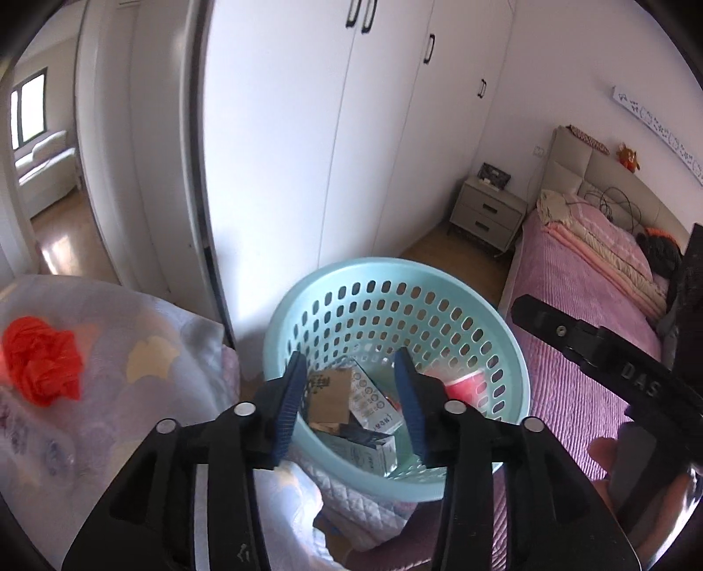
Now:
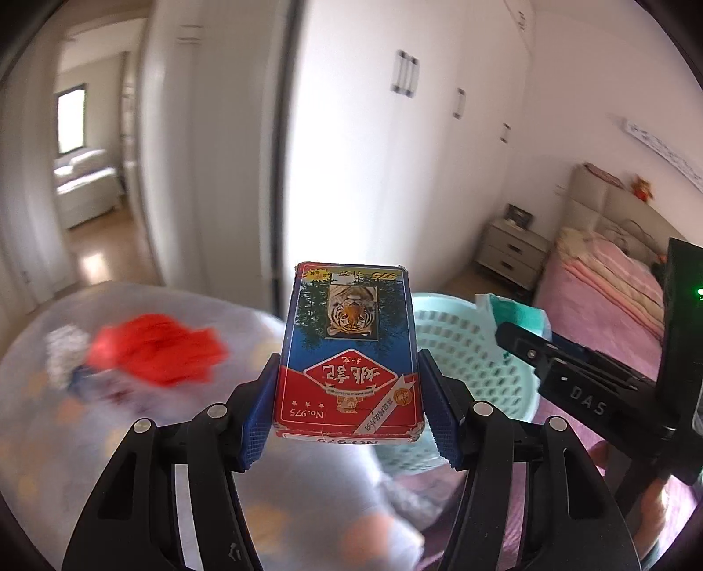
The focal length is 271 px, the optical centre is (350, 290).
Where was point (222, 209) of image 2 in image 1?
[155, 175]
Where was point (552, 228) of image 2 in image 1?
[530, 190]
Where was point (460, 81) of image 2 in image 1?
[431, 25]
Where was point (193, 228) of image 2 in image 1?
[137, 200]
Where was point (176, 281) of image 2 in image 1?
[123, 260]
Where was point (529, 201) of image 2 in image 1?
[506, 161]
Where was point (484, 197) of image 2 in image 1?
[457, 154]
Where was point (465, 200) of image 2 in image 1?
[436, 156]
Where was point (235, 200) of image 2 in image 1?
[162, 163]
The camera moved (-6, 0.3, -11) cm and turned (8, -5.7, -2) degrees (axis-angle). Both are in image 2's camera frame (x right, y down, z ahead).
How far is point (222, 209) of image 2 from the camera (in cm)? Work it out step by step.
In image 1: (155, 175)
Lens distortion: too large to triangulate
Depth by eye ≈ 69.8 cm
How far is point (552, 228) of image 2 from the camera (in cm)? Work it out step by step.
In image 1: (530, 190)
Lens distortion: too large to triangulate
Depth by eye ≈ 170.5 cm
